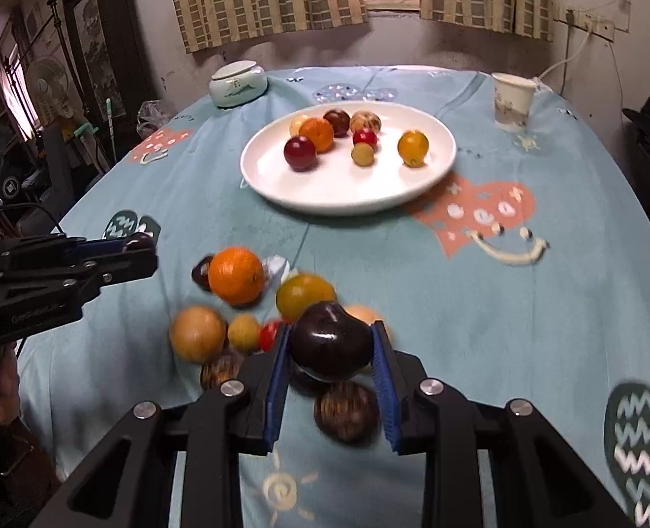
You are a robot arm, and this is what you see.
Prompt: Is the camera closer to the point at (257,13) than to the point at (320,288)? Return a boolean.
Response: False

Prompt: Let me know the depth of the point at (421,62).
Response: About 93.1 cm

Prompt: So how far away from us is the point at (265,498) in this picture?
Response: About 14.3 cm

